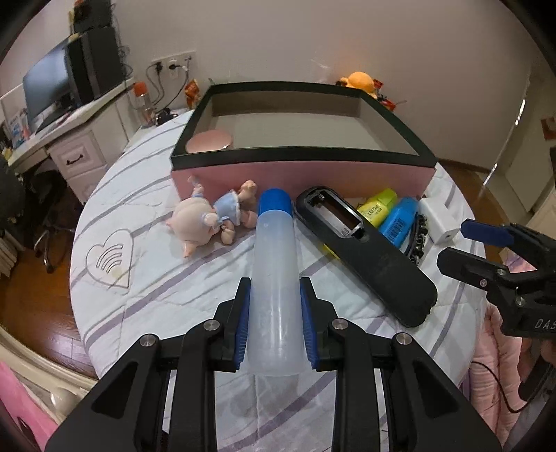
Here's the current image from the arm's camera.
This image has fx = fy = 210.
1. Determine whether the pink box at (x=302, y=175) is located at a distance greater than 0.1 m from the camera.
Yes
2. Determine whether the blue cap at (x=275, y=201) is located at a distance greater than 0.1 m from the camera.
Yes
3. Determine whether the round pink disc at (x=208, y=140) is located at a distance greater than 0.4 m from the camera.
No
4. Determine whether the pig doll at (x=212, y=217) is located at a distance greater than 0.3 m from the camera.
No
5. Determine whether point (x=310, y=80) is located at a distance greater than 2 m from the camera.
No
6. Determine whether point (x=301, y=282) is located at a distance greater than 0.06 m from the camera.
Yes
